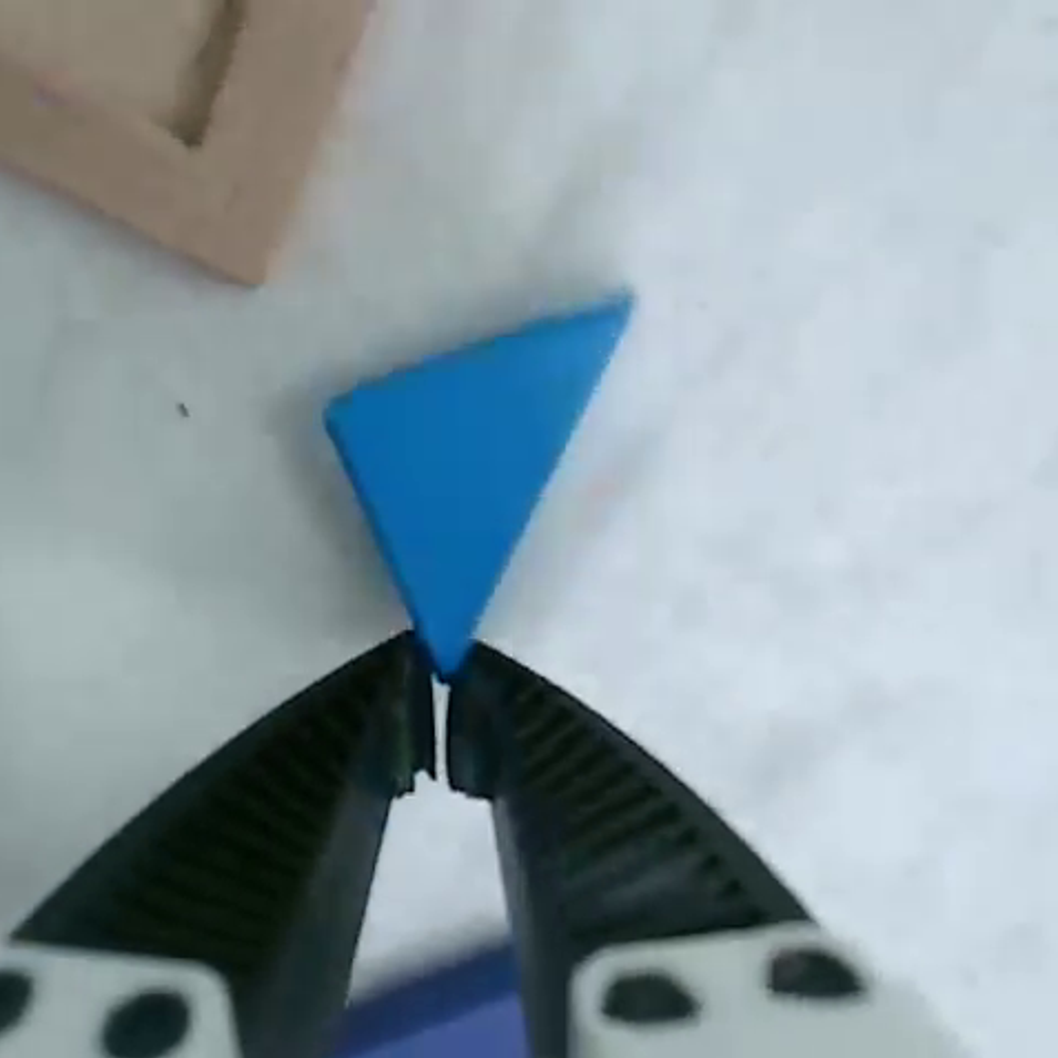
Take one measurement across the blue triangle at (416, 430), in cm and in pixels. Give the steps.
True span ≈ 2.5 cm
Edges: (341, 394), (543, 492)
Apparent span = √((543 − 341)² + (492 − 394)²) = 225 px
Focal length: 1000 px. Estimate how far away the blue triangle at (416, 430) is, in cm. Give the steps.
Depth = focal length × true span ÷ apparent span = 1000 × 2.5 ÷ 225 = 11.1 cm
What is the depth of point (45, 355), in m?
0.113
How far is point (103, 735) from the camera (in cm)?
13.3
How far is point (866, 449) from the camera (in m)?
0.115
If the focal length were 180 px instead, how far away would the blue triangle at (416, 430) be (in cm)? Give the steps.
Depth = focal length × true span ÷ apparent span = 180 × 2.5 ÷ 225 = 2.0 cm
